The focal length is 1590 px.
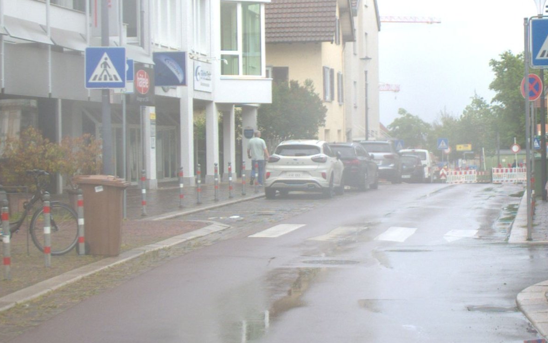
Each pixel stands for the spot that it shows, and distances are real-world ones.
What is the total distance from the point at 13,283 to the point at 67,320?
10.3ft

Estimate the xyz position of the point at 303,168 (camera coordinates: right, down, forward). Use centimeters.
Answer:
(78, -7, 4139)

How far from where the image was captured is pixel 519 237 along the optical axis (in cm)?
2686

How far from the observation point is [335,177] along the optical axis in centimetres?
4131

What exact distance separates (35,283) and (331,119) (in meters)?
47.5

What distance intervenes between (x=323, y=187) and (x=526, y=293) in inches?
977

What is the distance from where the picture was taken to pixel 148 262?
2091cm

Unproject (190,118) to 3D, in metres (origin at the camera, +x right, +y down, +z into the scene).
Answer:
(-3.22, -2.03, 61.33)

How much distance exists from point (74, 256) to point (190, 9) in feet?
100

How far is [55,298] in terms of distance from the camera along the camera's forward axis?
1614 centimetres

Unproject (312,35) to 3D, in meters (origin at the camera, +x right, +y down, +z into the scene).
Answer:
(1.73, -6.12, 72.04)

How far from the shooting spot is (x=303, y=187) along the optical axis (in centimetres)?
4154

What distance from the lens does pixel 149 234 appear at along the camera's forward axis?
26260mm

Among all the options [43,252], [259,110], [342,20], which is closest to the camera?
[43,252]

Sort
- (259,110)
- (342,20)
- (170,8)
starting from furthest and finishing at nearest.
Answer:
1. (342,20)
2. (259,110)
3. (170,8)

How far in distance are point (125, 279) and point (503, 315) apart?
4960mm

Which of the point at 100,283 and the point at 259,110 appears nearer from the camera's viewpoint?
the point at 100,283

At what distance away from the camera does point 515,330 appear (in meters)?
13.7

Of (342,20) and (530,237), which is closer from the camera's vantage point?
(530,237)

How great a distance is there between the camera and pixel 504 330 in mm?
13675

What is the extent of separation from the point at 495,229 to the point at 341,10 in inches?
1764

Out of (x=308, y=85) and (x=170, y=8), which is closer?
(x=170, y=8)

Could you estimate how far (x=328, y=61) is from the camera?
72.7 metres
